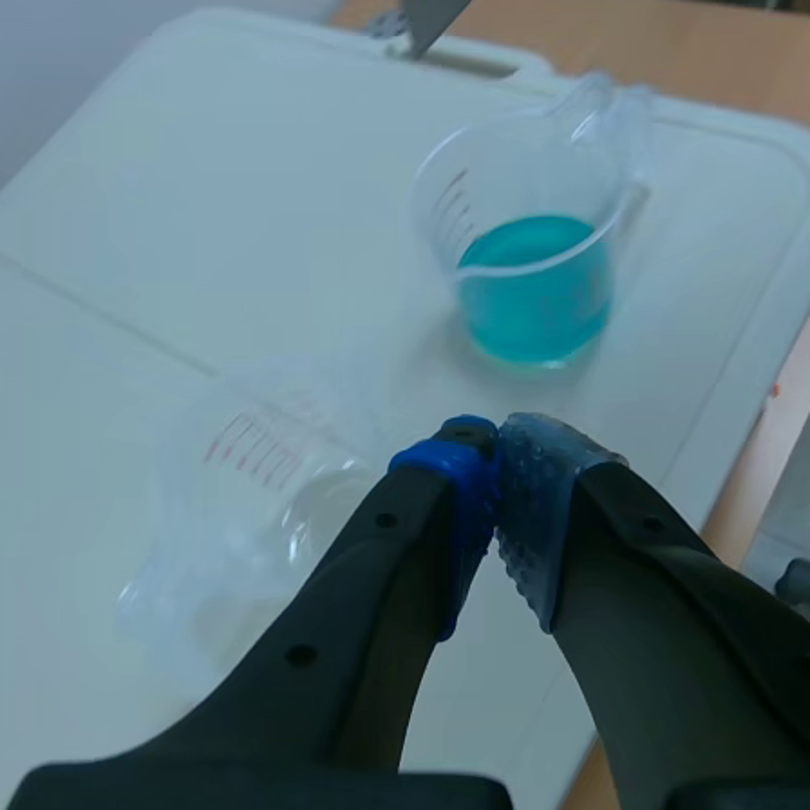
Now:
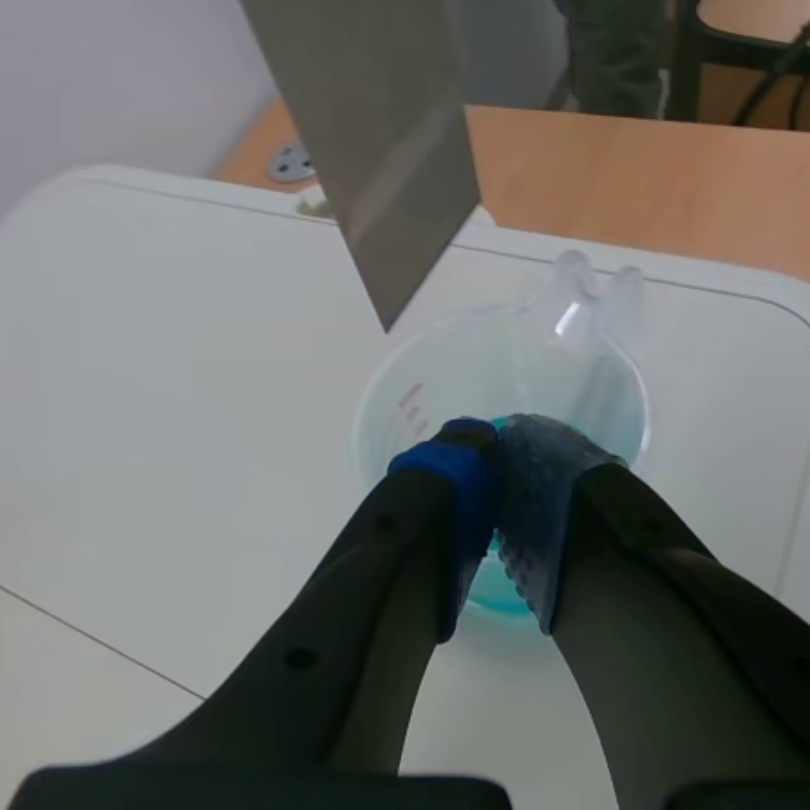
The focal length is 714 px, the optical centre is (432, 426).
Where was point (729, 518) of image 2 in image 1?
[699, 305]
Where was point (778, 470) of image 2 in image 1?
[746, 274]
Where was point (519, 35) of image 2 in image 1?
out of view
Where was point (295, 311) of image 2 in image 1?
[376, 135]
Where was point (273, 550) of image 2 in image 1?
[340, 310]
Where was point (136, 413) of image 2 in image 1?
[240, 207]
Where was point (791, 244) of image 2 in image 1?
out of view
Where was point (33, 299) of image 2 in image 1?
[160, 116]
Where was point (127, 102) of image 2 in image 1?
out of view
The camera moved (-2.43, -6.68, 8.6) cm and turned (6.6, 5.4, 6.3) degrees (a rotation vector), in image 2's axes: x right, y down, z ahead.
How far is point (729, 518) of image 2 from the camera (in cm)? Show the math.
Same point in image 1: (699, 305)
Lens distortion: small
With the camera's turn undone = (699, 305) rotated by (-6.6, -5.4, -6.3) degrees = (612, 367)
Disparity in y = 367 - 518 = -151 px
Pixels from centre = 367 - 426 = -59 px
Depth = (focal length × move down - pixels from centre × move ahead) / disparity = (714 × (-6.68) - (-59) × 8.6) / (-151) = (-4769.52 - (-507.4)) / (-151) = -4262.12 / (-151) = 28.2 cm
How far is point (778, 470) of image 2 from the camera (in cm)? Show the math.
Same point in image 1: (746, 274)
Lens distortion: small
With the camera's turn undone = (746, 274) rotated by (-6.6, -5.4, -6.3) degrees = (651, 334)
Disparity in y = 334 - 470 = -136 px
Pixels from centre = 334 - 426 = -92 px
Depth = (focal length × move down - pixels from centre × move ahead) / disparity = (714 × (-6.68) - (-92) × 8.6) / (-136) = (-4769.52 - (-791.2)) / (-136) = -3978.32 / (-136) = 29.3 cm
